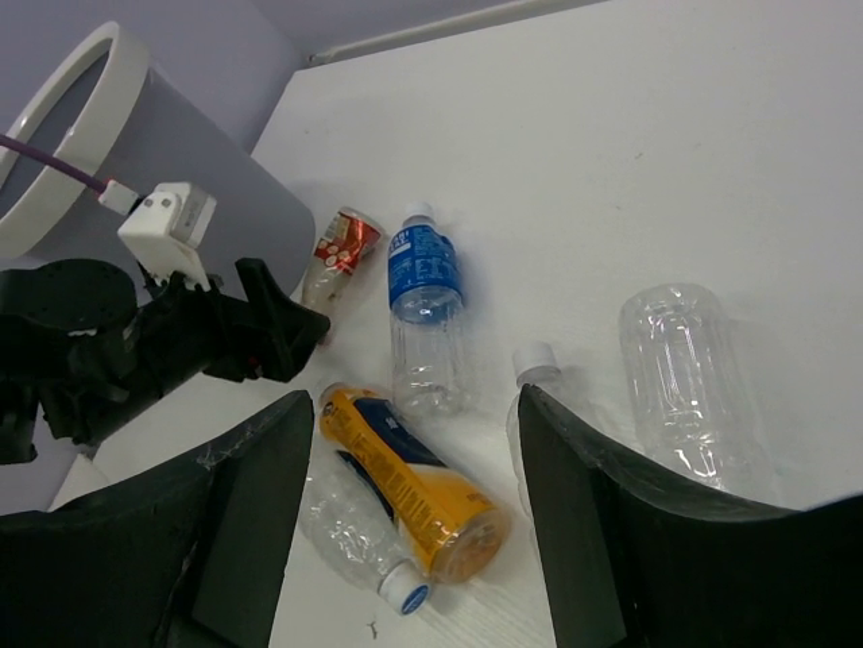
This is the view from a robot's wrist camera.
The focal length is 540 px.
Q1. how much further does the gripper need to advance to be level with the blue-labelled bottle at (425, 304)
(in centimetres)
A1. 22.3 cm

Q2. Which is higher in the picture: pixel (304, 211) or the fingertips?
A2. pixel (304, 211)

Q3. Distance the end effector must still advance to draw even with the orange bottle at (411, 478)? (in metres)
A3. 0.078 m

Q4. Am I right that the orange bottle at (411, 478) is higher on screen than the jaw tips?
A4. no

